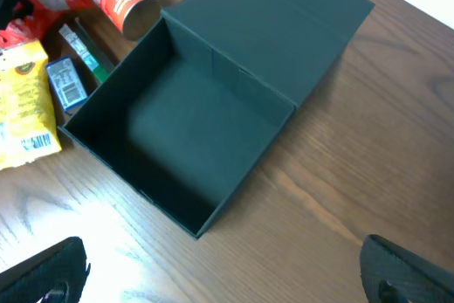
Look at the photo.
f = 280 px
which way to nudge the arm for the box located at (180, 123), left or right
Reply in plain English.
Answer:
The box located at (180, 123) is positioned to the gripper's left.
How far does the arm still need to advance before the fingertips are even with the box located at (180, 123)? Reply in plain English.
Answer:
The remaining forward travel before the fingers are even with the box located at (180, 123) is 30.2 cm.
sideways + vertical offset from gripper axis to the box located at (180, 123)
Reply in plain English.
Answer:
Aligning the claw with the box located at (180, 123) in gripper coordinates takes 5.5 cm left and 5.3 cm down.
